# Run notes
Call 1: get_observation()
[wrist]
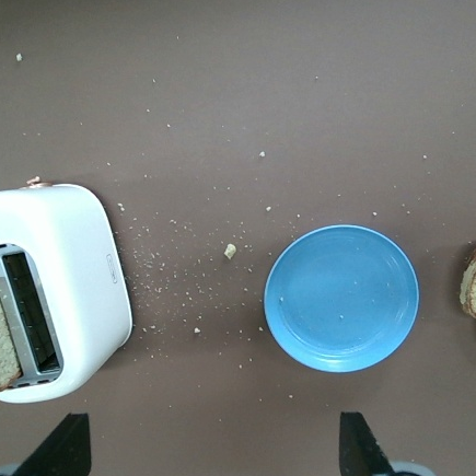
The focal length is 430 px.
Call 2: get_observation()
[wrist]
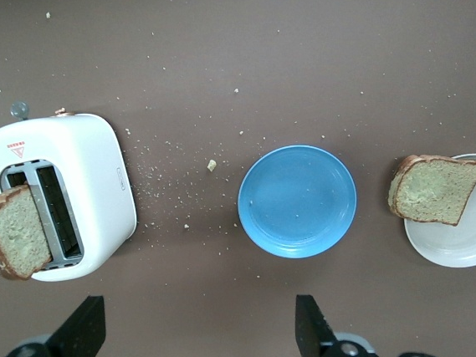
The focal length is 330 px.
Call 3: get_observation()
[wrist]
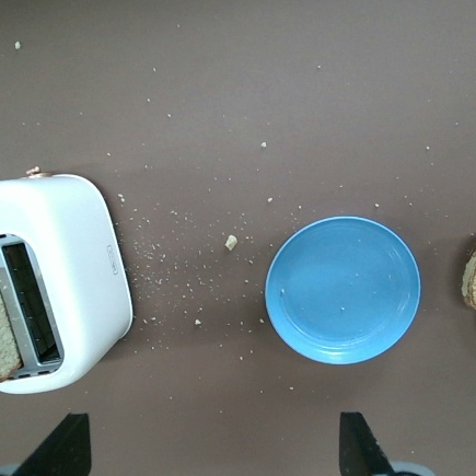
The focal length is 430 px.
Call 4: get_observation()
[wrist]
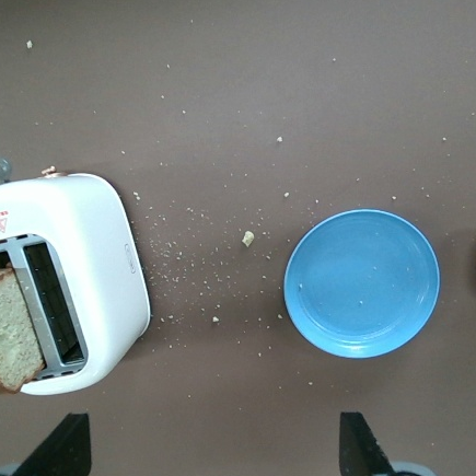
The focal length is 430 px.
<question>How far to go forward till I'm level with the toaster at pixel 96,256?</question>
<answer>Ignoring sideways offset, the toaster at pixel 96,256 is ahead of the fingertips along the gripper's axis by 27.4 centimetres.</answer>
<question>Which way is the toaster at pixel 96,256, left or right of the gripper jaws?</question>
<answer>To reach the toaster at pixel 96,256, the hand has to go left.</answer>
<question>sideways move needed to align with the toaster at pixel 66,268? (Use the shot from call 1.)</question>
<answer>The horizontal offset in the image from the tool tip to the toaster at pixel 66,268 is 16.9 centimetres to the left.</answer>
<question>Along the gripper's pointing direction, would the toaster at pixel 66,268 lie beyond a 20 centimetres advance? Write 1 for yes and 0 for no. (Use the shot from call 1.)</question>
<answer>1</answer>
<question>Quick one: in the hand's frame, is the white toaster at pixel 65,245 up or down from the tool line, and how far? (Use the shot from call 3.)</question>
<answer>To line the gripper up with the white toaster at pixel 65,245 in its own frame, it must move 5.4 centimetres up.</answer>
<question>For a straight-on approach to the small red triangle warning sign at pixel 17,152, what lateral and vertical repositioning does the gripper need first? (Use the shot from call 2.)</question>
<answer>To line the gripper up with the small red triangle warning sign at pixel 17,152, it should move 24.9 centimetres to the left and 7.4 centimetres up.</answer>
